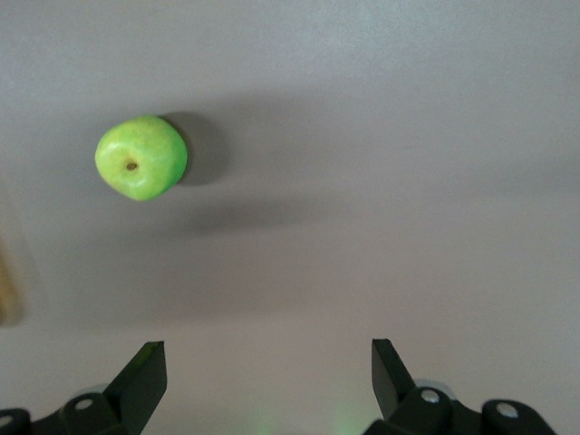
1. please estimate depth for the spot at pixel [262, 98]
approx. 14 inches
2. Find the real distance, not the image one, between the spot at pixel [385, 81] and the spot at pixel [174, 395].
approx. 21 inches
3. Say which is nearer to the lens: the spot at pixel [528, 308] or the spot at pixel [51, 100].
the spot at pixel [51, 100]
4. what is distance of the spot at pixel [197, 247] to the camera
approx. 17 inches
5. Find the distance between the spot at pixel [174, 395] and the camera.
approx. 21 inches
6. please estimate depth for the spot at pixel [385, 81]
approx. 14 inches
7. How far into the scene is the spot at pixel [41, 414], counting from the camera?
approx. 22 inches
